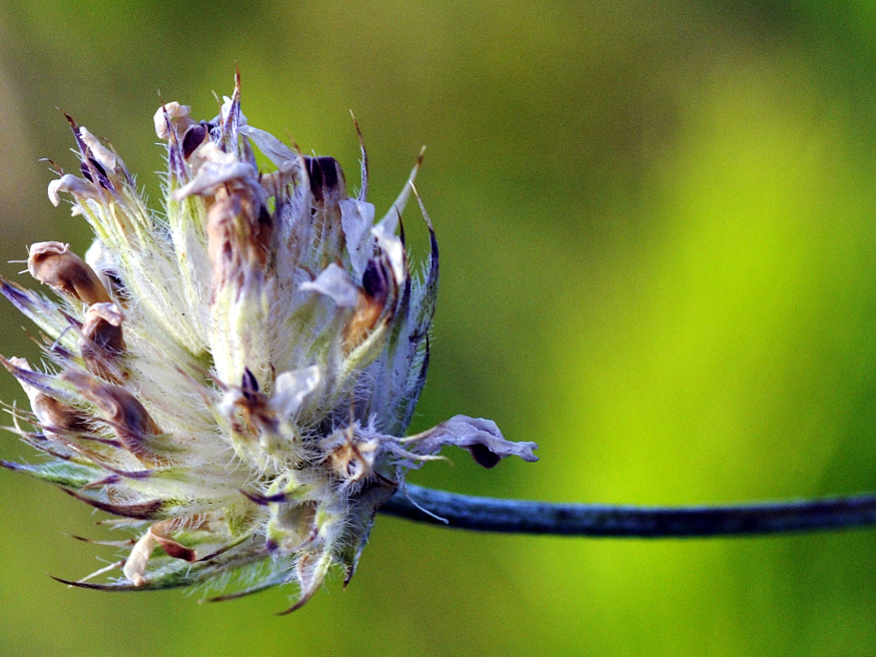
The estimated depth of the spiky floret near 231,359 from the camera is 7.6 cm.
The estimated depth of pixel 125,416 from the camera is 7.6 cm.
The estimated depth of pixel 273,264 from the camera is 7.6 cm.
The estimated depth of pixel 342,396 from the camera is 7.6 cm.
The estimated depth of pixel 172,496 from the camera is 7.7 cm.
